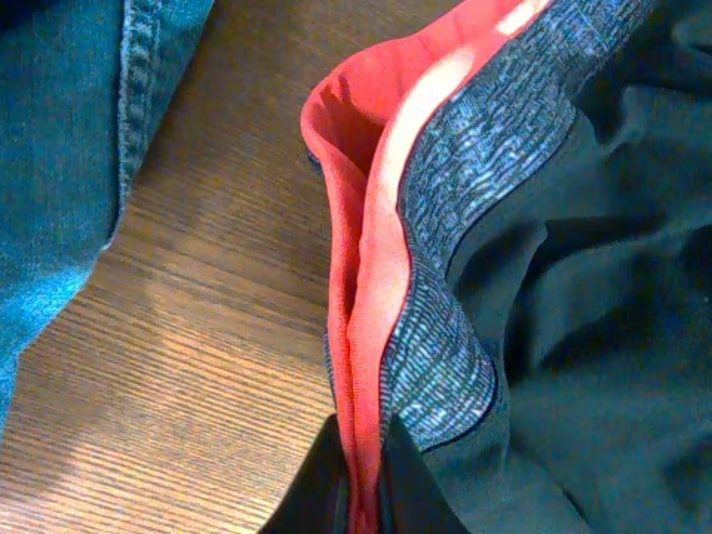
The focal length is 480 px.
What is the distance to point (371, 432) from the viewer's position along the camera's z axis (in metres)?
0.08

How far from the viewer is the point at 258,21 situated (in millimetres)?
188

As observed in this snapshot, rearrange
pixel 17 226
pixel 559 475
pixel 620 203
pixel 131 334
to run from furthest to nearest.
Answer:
pixel 620 203
pixel 559 475
pixel 131 334
pixel 17 226

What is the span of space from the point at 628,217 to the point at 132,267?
20.3 cm

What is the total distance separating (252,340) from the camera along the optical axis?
17.7 centimetres

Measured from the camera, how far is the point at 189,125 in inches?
7.00

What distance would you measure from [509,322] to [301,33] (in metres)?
0.14

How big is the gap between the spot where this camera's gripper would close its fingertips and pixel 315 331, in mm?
90

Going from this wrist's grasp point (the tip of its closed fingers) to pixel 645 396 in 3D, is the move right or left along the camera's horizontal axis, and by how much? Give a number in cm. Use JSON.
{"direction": "right", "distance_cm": 11.7}

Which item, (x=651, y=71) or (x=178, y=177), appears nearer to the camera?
(x=178, y=177)

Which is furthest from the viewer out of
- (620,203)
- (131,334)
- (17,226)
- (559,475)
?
(620,203)

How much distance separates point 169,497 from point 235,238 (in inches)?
3.65

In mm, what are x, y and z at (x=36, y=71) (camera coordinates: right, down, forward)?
(-89, -54, 135)

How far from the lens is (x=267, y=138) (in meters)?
0.18

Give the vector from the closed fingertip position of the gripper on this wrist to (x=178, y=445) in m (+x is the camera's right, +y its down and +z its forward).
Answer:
(-0.063, 0.028, 0.073)

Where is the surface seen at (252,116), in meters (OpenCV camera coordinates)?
(-0.039, -0.057, 0.184)

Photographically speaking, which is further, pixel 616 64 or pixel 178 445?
pixel 616 64

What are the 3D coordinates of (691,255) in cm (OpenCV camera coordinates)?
(15.3, -0.5, 21.4)

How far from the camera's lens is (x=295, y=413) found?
17.8 centimetres

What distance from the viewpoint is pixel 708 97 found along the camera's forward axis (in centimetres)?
21.1

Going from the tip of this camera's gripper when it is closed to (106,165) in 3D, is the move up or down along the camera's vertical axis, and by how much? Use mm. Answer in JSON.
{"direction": "up", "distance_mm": 64}

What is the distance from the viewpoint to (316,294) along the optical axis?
0.604 feet

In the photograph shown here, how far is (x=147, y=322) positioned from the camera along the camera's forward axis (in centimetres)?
16.8

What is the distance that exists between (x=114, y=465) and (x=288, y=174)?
11.8cm

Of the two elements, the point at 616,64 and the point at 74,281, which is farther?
the point at 616,64

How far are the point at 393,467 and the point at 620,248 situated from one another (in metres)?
0.18

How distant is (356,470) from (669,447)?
18.1cm
